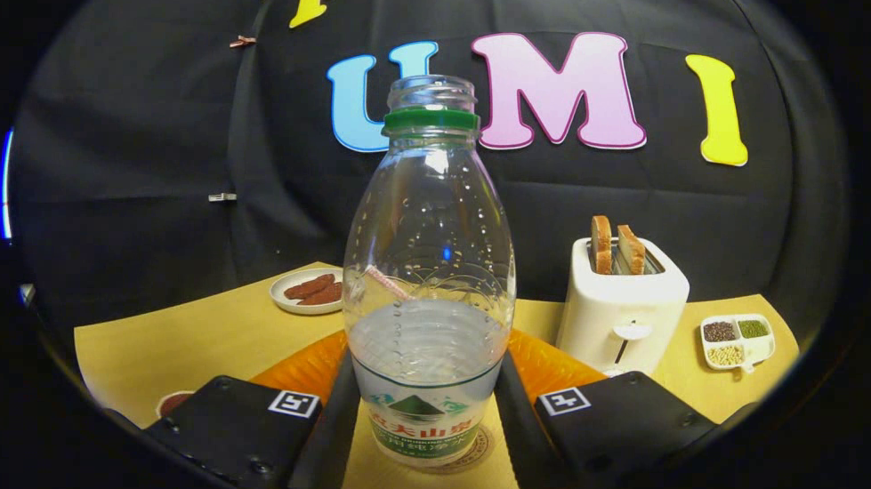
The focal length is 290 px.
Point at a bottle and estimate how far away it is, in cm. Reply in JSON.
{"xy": [427, 260], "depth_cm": 8.6}
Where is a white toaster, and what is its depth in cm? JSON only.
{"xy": [621, 308], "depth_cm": 19.0}
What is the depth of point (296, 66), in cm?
77.4
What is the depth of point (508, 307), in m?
0.10
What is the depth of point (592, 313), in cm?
20.4
